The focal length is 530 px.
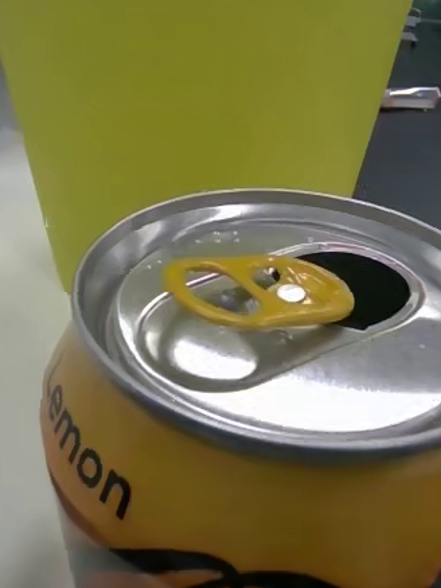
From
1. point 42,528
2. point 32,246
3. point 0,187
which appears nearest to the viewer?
point 42,528

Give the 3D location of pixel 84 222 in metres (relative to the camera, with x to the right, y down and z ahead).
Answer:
(-0.063, -0.033, 0.241)

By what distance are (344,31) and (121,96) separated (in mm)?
82

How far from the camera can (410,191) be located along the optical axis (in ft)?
7.206

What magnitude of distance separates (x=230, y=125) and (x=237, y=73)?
0.062 ft

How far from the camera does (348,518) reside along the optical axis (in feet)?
0.174

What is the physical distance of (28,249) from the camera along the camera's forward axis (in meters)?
0.325

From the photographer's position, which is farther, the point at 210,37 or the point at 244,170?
the point at 244,170

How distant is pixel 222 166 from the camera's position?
210 millimetres

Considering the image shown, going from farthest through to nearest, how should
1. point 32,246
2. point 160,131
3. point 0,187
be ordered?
point 0,187 > point 32,246 > point 160,131

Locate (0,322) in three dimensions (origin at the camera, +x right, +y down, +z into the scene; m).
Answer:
(-0.113, 0.014, 0.265)

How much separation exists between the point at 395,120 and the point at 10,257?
3117 mm

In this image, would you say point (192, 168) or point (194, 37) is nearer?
point (194, 37)

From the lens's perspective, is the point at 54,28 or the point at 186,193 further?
the point at 186,193

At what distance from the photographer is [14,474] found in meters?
0.190

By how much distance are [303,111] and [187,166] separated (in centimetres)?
4.8

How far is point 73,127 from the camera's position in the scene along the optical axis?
0.209m

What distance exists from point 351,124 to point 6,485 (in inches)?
7.70

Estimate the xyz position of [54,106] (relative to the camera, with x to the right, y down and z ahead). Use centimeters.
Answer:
(-6.5, -7.3, 20.7)

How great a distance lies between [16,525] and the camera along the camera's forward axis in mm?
173

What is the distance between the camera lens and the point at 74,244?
255mm

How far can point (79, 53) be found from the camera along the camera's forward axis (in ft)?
0.615
